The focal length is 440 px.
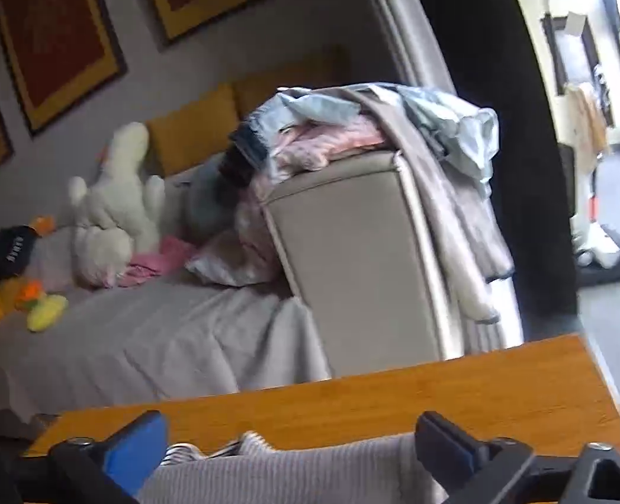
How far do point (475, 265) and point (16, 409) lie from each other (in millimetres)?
1433

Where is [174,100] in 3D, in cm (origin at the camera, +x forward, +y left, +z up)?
(161.5, 51.9, 60.8)

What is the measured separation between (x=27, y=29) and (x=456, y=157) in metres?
2.076

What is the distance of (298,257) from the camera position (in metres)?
0.760

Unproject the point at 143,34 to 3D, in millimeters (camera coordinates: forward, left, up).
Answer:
(1552, 652, 903)

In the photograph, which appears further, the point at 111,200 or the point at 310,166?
the point at 111,200

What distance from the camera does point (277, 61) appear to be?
146.8 cm

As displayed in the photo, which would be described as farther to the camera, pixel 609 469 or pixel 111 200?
pixel 111 200

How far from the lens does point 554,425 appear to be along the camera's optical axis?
240 mm

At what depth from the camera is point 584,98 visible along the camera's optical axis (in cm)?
118.8

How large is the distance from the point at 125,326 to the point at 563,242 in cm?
120.8

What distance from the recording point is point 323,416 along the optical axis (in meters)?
0.335

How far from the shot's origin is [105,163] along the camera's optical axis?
1.502 metres

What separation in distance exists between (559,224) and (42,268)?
206.3 cm

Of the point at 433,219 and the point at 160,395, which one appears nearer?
the point at 433,219

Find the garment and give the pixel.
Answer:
(285, 480)

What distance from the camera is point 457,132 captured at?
33.20 inches

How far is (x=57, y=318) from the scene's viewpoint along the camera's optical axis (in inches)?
51.76
